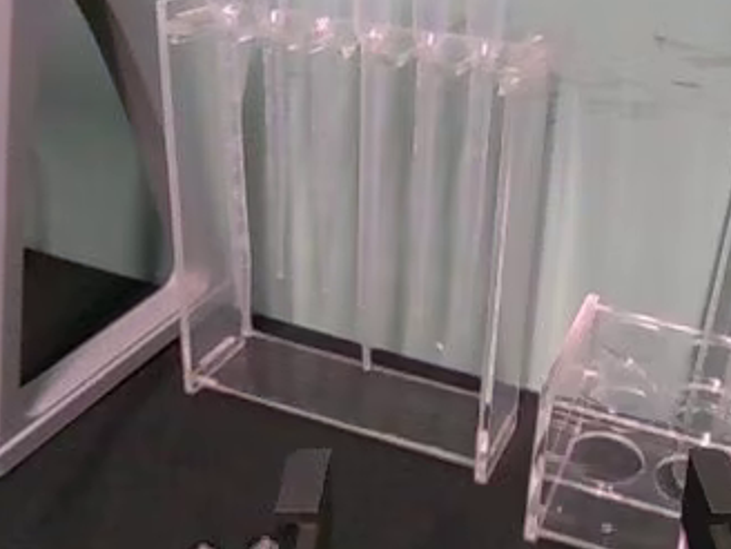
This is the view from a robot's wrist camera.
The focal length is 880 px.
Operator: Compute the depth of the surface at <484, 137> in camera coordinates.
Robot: From the viewpoint of this photo, the surface at <484, 137> is 384 mm away.
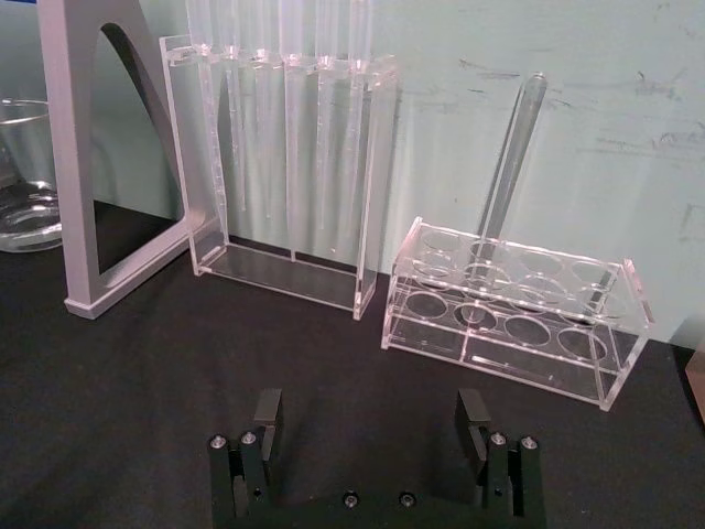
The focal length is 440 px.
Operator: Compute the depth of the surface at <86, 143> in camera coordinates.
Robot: From the viewpoint of this photo, the surface at <86, 143> is 285 mm away.
